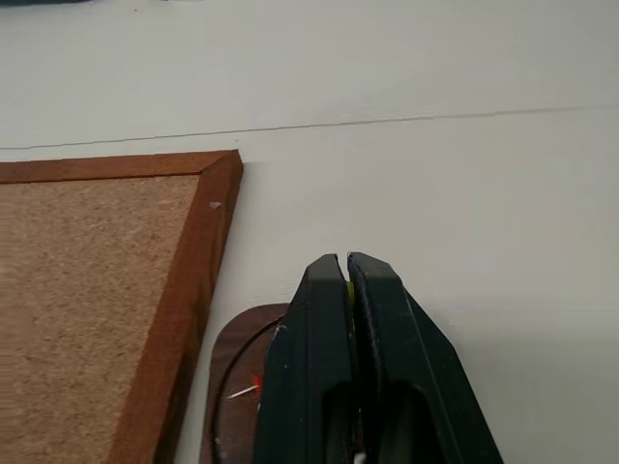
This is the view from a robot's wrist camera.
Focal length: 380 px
Question: How far into the scene is the tray near (x=228, y=388), counting from the camera? Reply in plain English.
Answer: About 14.3 centimetres.

Question: How far into the scene is the spot at pixel (x=168, y=358), counting from the camera? Reply in plain English.
Answer: About 15.4 centimetres.

Question: How far into the scene is the spot at pixel (x=121, y=270), counting from the camera? Reply in plain English.
Answer: About 18.9 centimetres.

Question: How far into the scene is the spot at pixel (x=16, y=176), counting from the camera? Reply in plain English.
Answer: About 24.9 centimetres.

Question: How far into the scene is the spot at pixel (x=23, y=162), counting from the camera? Reply in plain English.
Answer: About 25.7 centimetres.

Question: How far into the scene is the spot at pixel (x=205, y=394), counting from the camera? Reply in plain English.
Answer: About 15.3 centimetres.

Question: depth of the spot at pixel (x=300, y=314)
Reply in plain English.
Answer: It's roughly 7.2 centimetres from the lens.

